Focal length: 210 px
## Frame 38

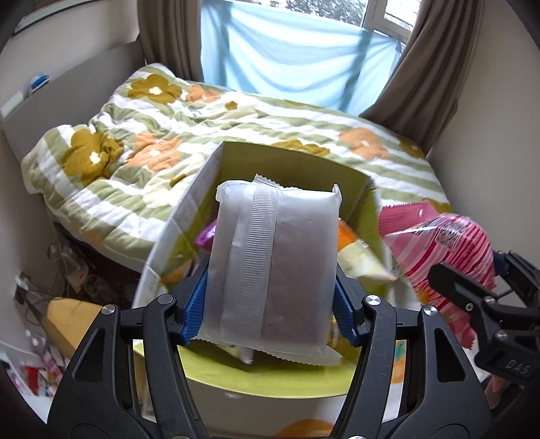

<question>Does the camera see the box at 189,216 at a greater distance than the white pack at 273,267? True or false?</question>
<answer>True.</answer>
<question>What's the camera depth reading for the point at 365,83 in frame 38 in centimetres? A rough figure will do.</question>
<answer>Approx. 127 cm.</answer>
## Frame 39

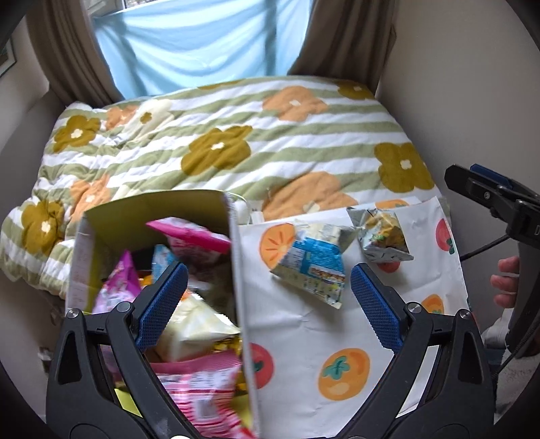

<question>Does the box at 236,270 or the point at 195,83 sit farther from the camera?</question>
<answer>The point at 195,83.</answer>
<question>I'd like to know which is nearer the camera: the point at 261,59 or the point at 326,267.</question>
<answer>The point at 326,267.</answer>
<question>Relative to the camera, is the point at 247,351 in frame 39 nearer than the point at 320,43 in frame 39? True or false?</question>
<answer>True.</answer>
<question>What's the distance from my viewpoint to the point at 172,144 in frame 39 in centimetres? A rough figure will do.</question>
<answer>Approx. 90 cm.</answer>
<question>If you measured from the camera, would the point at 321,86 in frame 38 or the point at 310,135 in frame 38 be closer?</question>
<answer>The point at 310,135 in frame 38.</answer>
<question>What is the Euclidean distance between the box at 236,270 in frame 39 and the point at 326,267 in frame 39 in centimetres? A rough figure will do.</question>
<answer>Approx. 15 cm.</answer>
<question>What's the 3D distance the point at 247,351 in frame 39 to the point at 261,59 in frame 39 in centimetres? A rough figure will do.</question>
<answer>Approx. 160 cm.</answer>
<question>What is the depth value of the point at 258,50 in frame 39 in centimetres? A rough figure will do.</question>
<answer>Approx. 114 cm.</answer>
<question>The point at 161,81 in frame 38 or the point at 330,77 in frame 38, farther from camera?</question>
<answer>The point at 330,77 in frame 38.</answer>
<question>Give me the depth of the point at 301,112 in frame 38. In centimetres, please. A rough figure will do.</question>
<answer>Approx. 123 cm.</answer>
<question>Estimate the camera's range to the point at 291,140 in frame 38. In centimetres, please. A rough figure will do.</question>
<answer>Approx. 107 cm.</answer>
